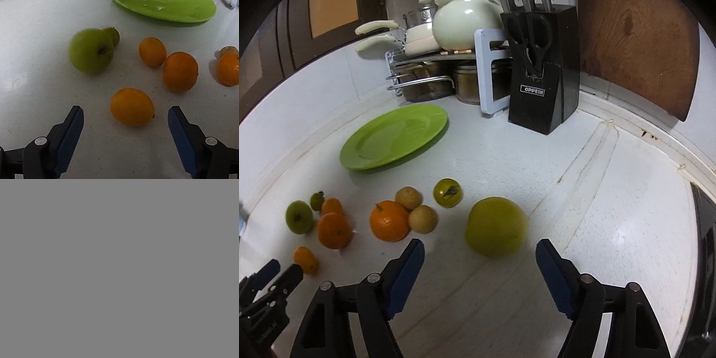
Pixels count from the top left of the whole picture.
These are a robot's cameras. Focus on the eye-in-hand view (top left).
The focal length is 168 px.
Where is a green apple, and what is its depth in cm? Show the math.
Position in the image: (91, 50)
Edges: (90, 74), (92, 28)
Size in pixels = √((92 - 90)² + (74 - 28)²) = 46 px
Physical size ≈ 4.8 cm
Distance = focal length · physical size / size in pixels = 168 · 4.8 / 46 = 17.5 cm
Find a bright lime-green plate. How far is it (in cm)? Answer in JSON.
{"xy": [163, 4], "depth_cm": 31.2}
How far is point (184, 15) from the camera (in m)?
0.28
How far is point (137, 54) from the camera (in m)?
0.21
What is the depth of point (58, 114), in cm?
15.2
